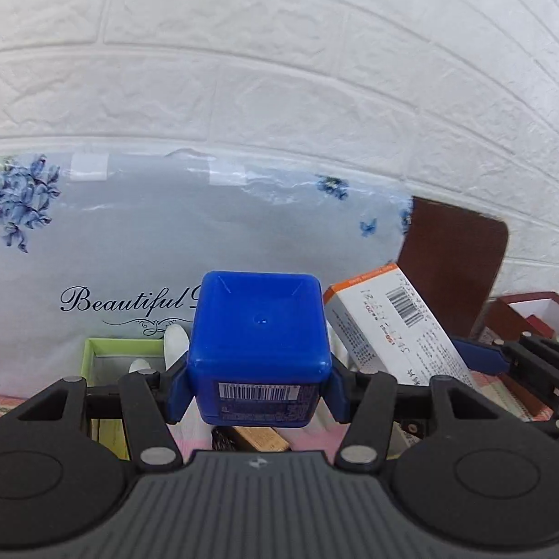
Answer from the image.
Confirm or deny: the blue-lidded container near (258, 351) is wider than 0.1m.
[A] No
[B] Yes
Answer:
[A]
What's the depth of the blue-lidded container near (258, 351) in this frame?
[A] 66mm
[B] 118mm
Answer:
[B]
